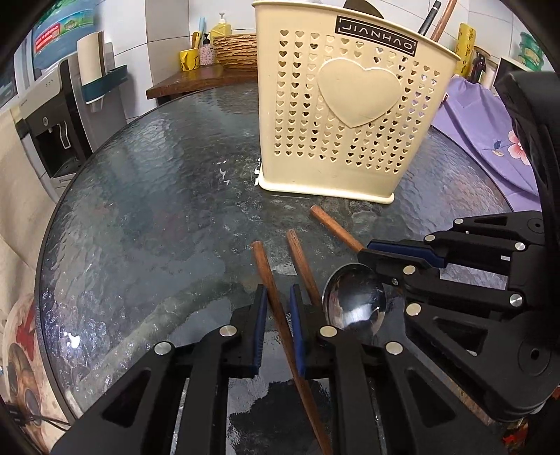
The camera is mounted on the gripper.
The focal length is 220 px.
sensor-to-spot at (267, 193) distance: 19.0 cm
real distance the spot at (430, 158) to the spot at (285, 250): 30.5 cm
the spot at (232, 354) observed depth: 7.1 cm
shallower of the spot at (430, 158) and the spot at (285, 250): The spot at (285, 250)
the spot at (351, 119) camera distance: 12.7 cm
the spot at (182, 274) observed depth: 13.8 cm
